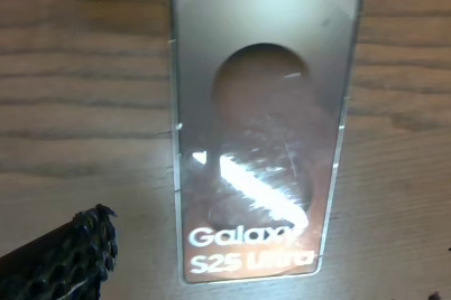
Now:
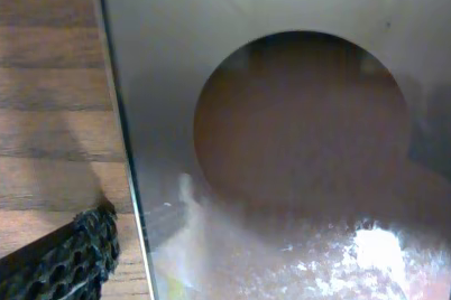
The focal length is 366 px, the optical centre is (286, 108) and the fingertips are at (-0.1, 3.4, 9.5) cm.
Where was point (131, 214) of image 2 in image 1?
[169, 138]
